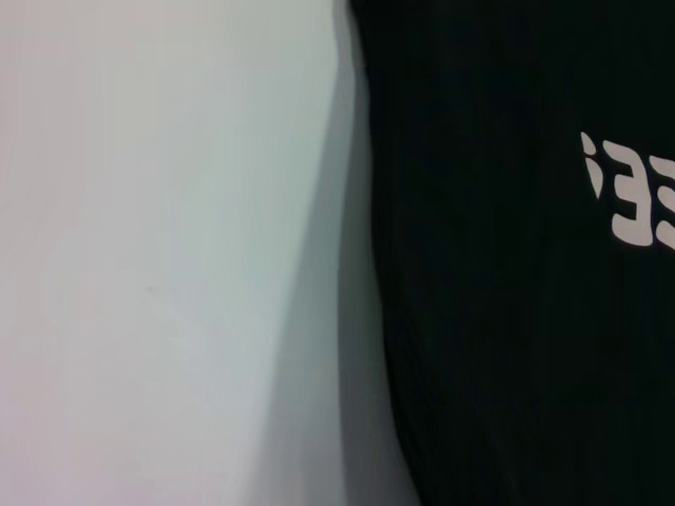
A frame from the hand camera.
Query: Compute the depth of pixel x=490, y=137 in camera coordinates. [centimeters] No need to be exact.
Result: 26
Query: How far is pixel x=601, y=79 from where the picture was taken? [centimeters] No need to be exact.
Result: 33
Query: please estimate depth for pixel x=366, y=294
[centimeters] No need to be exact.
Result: 22
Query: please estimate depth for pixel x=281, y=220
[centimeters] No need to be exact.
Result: 21
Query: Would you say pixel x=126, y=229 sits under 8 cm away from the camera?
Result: No.
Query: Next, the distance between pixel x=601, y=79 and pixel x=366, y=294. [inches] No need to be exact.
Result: 8
